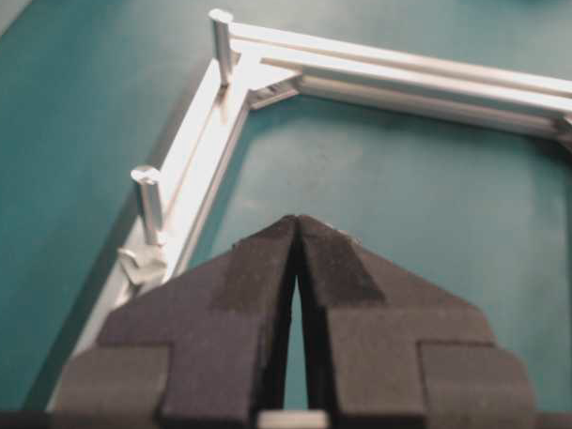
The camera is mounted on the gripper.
depth of the point at (504, 357) ~2.8 in
distance camera the point at (47, 358) ~12.3 in
So how far away from us is the point at (363, 379) in this picture? ~2.7 in
How far back from the lens is the point at (406, 135)? ~16.6 in
What distance is the point at (351, 219) from the camera at? ~14.7 in
Which of the point at (104, 127) or the point at (563, 15) is the shorter distance from the camera? the point at (104, 127)
what's the real distance the point at (406, 135) to the point at (504, 357) ~14.2 in
Taking depth into account, what's the distance between the point at (104, 127) and the point at (563, 15)? ~15.6 in
